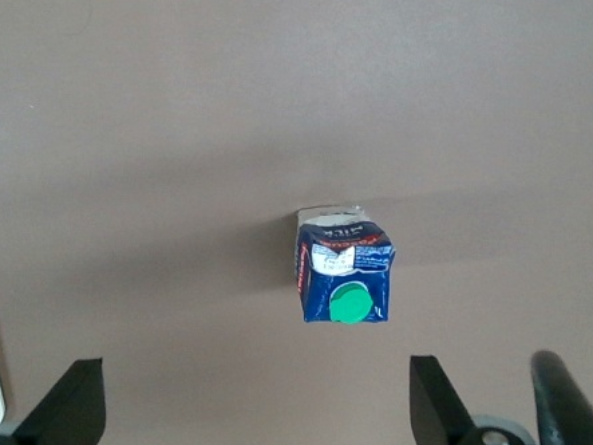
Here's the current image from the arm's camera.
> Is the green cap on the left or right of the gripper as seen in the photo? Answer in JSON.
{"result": "right"}
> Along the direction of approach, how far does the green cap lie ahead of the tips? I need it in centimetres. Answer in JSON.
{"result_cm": 23.0}
